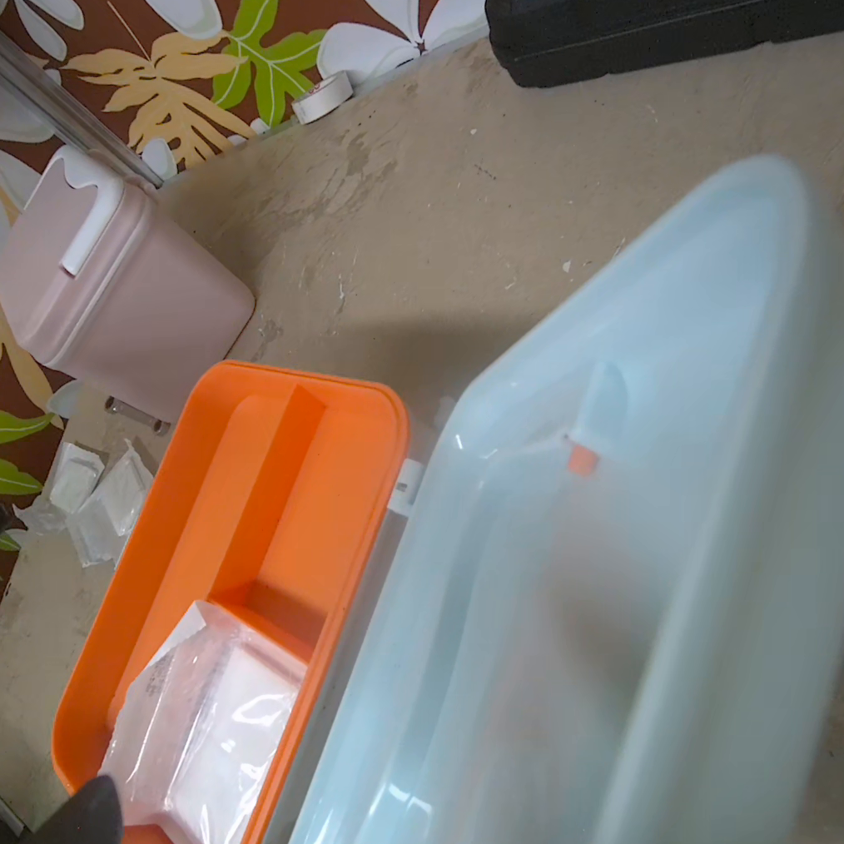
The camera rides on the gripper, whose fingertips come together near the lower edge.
1. how far forward along the tool axis is the orange tray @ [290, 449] relative to the finger tips
Answer in centimeters.
Approximately 20.3 centimetres
2. Tell me whether the orange tray is left or right of the end effector.
Left
